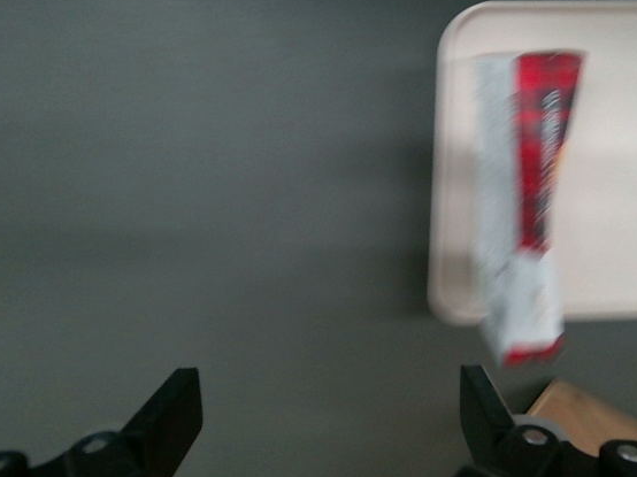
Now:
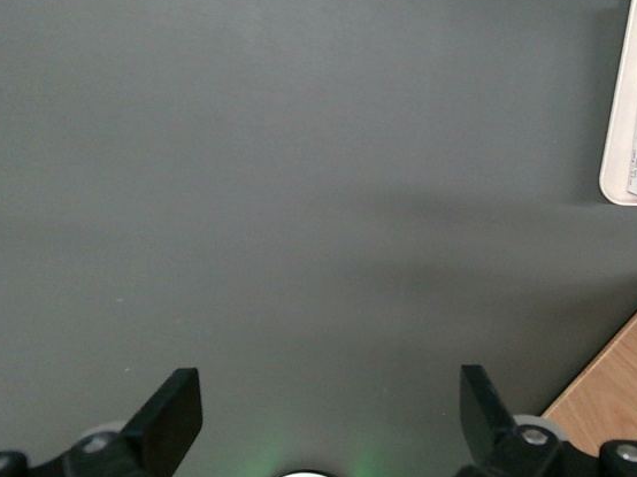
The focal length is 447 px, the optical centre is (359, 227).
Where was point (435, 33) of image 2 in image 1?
[176, 112]
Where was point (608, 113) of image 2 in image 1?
[436, 204]
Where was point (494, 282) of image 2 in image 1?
[321, 414]
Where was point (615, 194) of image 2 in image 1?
[459, 304]
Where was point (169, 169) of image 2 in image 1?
out of view
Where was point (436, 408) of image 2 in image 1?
out of view
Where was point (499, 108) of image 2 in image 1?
[286, 205]
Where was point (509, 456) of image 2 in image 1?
on the gripper
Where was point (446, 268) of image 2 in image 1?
[255, 402]
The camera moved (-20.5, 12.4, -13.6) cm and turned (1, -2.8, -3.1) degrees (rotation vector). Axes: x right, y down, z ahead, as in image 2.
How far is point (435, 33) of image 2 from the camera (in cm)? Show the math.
Same point in image 1: (176, 112)
Lens distortion: small
Without the rotation = (176, 112) rotated by (-1, 2.8, 3.1) degrees = (208, 113)
Disparity in x = 208 - 435 = -227 px
Pixels from centre = 208 - 359 = -151 px
Depth = (focal length * move right - pixels from centre * move ahead) / disparity = (447 * (-20.5) - (-151) * (-13.6)) / (-227) = (-9163.5 - 2053.6) / (-227) = -11217.1 / (-227) = 49.4 cm
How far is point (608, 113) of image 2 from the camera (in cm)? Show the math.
Same point in image 1: (436, 204)
Lens distortion: small
Without the rotation = (436, 204) rotated by (-1, 2.8, 3.1) degrees = (460, 216)
Disparity in x = 460 - 608 = -148 px
Pixels from centre = 460 - 359 = 101 px
Depth = (focal length * move right - pixels from centre * move ahead) / disparity = (447 * (-20.5) - 101 * (-13.6)) / (-148) = (-9163.5 - (-1373.6)) / (-148) = -7789.9 / (-148) = 52.6 cm
